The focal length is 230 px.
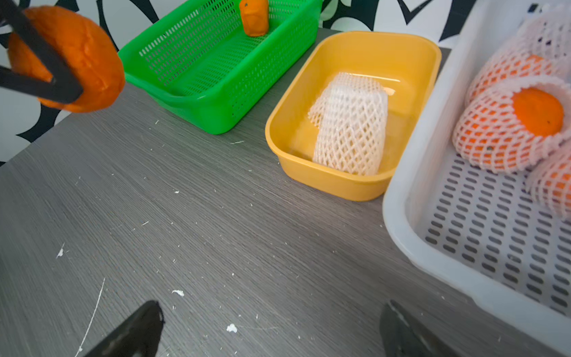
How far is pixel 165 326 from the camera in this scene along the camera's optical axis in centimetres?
23.8

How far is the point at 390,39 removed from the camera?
339mm

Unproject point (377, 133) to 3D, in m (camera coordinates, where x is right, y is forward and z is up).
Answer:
(0.095, 0.242, 0.044)

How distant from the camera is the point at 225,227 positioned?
11.38 inches

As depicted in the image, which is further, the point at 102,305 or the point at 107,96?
the point at 102,305

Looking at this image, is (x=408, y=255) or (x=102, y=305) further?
(x=102, y=305)

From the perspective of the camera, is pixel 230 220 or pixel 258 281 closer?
pixel 258 281

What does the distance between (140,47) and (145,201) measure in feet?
0.879

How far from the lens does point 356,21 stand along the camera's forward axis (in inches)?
19.64

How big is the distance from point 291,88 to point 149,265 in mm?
279

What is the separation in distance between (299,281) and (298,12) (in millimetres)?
349

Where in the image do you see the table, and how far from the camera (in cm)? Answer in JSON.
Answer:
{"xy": [207, 238], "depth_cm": 28.5}

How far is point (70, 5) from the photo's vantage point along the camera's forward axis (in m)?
0.489

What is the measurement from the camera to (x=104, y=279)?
0.912 feet

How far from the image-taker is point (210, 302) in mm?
244

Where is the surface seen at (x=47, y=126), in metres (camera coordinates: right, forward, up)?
(-0.589, 0.536, 0.120)

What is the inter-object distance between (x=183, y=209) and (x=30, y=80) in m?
0.205

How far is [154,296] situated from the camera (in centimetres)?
25.8
